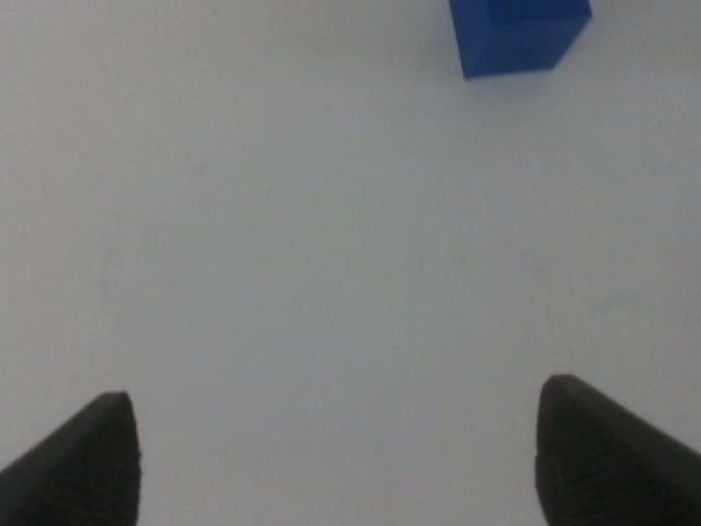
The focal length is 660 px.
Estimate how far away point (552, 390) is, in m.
0.111
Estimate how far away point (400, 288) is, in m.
0.343
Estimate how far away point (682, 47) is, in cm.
38.2
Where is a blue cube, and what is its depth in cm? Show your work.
Pixel: (516, 34)
Edges: (457, 38), (574, 38)
Size in the image = 574 - 457 = 117 px
Physical size: about 6.1 cm
Distance = focal length * physical size / size in the image = 660 * 6.1 / 117 = 34.4 cm
